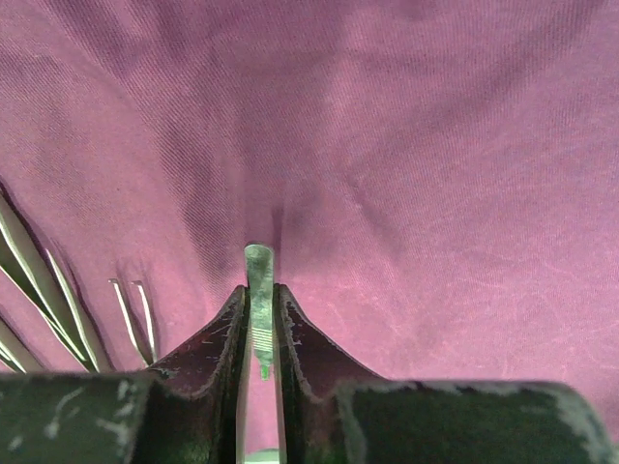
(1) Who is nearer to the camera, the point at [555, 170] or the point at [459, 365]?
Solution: The point at [555, 170].
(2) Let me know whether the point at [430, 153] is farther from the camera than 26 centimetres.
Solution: No.
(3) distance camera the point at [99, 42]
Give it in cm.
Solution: ~9.1 centimetres.
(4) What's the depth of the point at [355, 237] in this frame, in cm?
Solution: ~14.6 centimetres.
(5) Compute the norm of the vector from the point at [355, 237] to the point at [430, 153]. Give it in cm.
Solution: ~3.9 centimetres.
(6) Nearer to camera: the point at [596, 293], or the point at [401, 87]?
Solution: The point at [401, 87].
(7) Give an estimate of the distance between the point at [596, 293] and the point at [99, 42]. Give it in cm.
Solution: ~20.0 centimetres.
